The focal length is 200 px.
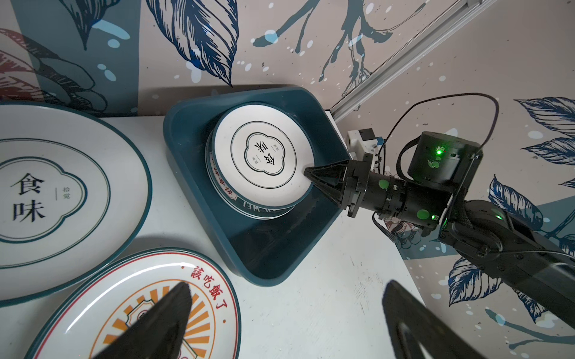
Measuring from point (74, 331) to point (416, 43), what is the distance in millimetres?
746

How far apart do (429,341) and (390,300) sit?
0.078 feet

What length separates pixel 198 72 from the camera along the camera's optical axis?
0.984 ft

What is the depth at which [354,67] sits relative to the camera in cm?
50.6

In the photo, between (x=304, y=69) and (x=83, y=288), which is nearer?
(x=83, y=288)

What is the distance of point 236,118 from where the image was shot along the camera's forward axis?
33.2cm

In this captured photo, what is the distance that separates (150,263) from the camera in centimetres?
22.5

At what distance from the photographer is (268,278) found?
24.0 centimetres

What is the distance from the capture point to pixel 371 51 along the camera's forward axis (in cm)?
48.0

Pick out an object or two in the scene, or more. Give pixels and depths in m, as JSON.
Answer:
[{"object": "cloud-emblem plate", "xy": [62, 192], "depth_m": 0.207}, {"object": "orange sunburst plate", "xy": [202, 298], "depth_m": 0.250}]

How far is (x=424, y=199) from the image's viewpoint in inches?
10.83

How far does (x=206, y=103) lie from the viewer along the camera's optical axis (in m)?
0.283

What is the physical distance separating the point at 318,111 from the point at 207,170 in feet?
0.959

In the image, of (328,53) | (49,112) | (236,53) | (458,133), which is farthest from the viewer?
(458,133)

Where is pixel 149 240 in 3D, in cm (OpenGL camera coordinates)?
(-16.5, -7.4, -24.3)

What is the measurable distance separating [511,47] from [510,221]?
391mm

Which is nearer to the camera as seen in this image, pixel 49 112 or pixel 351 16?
pixel 49 112

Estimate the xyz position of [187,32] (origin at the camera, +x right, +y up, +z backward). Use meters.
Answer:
(-0.119, 0.160, -0.241)
